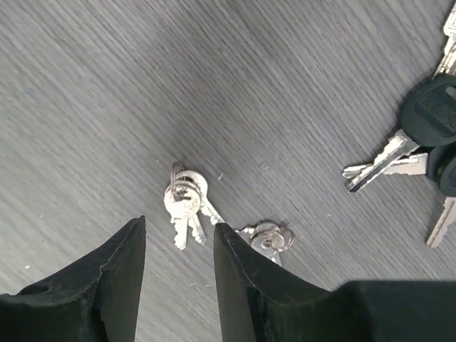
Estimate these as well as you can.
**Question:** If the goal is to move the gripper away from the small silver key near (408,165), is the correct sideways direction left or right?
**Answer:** left

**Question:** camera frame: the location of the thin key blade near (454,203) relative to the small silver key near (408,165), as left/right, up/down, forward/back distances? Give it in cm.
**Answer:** 2.3 centimeters to the right, 1.8 centimeters down and 0.1 centimeters forward

